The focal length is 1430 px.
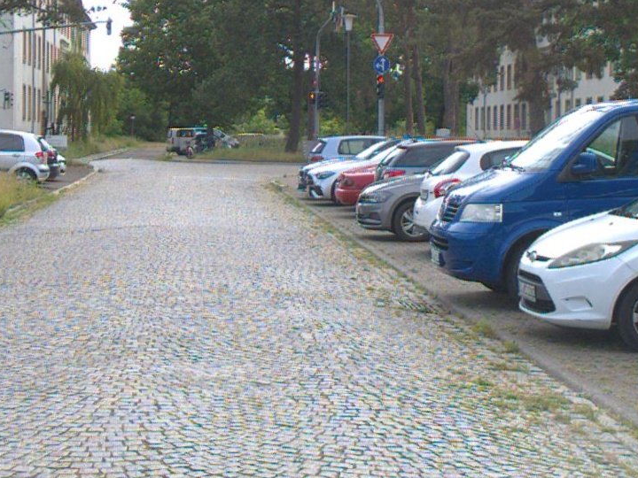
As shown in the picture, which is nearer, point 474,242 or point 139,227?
point 474,242

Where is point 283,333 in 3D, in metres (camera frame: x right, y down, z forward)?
(-0.28, 0.71, 11.36)

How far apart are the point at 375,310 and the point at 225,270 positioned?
3204mm

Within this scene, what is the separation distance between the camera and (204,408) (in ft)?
26.6

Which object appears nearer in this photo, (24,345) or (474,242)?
(24,345)

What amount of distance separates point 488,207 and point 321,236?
355 inches

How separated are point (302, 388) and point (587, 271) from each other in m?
3.25

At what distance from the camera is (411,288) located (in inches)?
624

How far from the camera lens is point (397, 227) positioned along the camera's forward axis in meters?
22.2

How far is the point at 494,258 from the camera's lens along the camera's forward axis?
1367 centimetres

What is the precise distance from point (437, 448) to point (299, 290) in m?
7.41

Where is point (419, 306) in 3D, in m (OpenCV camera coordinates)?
(0.98, 0.63, 14.25)

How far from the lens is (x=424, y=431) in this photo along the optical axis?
770cm

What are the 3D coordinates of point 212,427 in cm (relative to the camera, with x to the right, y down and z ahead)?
(-56, 94, 755)

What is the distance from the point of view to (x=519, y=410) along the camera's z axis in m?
8.76

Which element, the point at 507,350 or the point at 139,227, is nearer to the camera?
the point at 507,350

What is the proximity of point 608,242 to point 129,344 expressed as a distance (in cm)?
382

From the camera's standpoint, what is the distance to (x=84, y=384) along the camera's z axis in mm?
8816

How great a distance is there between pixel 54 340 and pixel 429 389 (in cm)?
298

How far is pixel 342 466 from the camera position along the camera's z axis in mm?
6813

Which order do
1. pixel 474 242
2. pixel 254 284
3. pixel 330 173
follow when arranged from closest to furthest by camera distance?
1. pixel 474 242
2. pixel 254 284
3. pixel 330 173

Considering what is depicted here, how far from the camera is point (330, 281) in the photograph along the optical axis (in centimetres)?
1559

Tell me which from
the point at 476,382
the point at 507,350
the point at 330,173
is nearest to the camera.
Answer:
the point at 476,382
